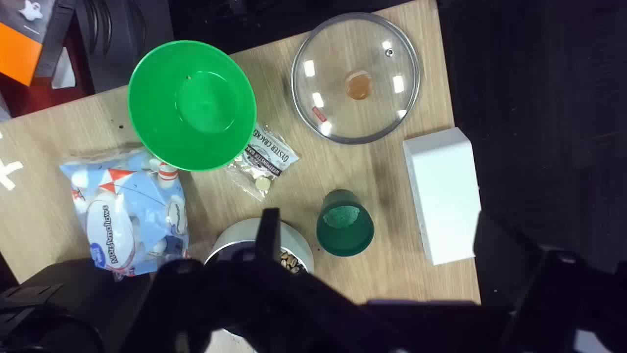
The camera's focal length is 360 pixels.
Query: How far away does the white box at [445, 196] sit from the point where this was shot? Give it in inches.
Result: 19.3 in
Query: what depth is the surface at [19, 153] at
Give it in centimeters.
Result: 54.0 cm
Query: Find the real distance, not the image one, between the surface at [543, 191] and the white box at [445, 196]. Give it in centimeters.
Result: 116.7 cm
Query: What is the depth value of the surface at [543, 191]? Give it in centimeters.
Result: 140.7 cm
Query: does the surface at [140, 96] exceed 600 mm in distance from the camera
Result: No
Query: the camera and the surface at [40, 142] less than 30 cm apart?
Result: No
